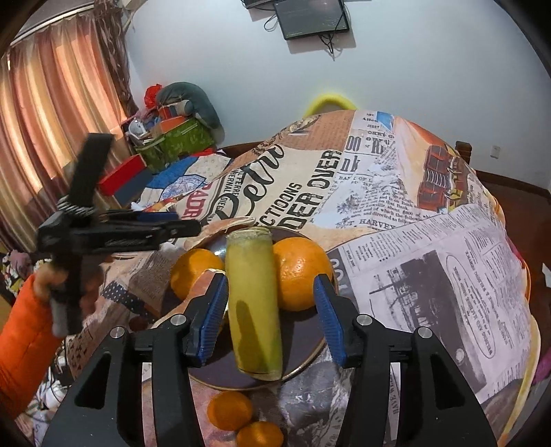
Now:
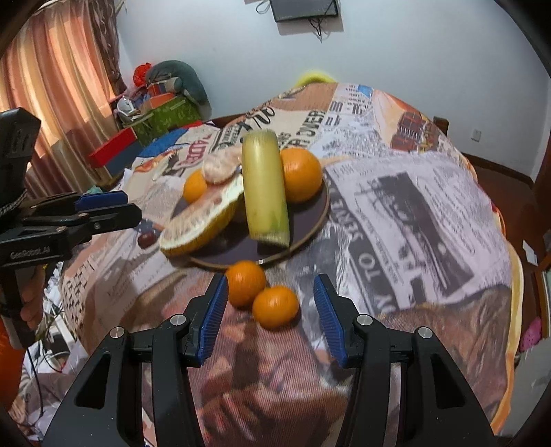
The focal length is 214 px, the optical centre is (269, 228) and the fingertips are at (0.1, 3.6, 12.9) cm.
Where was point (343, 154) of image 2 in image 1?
[362, 225]
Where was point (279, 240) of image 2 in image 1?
[268, 378]
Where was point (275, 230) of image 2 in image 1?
[263, 370]
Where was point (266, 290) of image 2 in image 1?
[253, 425]
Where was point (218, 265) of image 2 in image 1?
[208, 384]
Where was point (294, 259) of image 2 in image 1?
[287, 384]
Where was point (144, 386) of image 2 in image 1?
out of view
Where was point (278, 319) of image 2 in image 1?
out of view
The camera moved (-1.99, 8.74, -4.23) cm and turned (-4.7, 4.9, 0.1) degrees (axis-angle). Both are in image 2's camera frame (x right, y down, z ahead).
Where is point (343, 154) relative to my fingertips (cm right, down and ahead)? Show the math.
Match in image 1: (362, 225)
Lens distortion: too large to triangulate
Estimated depth ≈ 29.7 cm
Right of the camera ≈ 11.3 cm
Down from the camera ≈ -11.1 cm
From the fingertips = (right, down, depth) - fingertips = (11.3, -11.1, 29.7) - (0.1, 3.6, 12.9) = (11.2, -14.7, 16.8) cm
Would closing now pinch that exact spot? no
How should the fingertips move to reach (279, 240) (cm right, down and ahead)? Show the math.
Match in image 1: (268, 378)
Lens distortion: too large to triangulate
Estimated depth ≈ 17.7 cm
Right of the camera = (x - centre x) * depth / focal length = (279 - 269) * 17.7 / 214 = 0.8 cm
Down from the camera = (y - centre y) * depth / focal length = (240 - 228) * 17.7 / 214 = 1.0 cm
From the fingertips = (right, down, depth) - fingertips = (0.8, 1.0, 17.7) - (0.1, 3.6, 12.9) = (0.7, -2.6, 4.8) cm
Would closing now pinch that exact spot? no
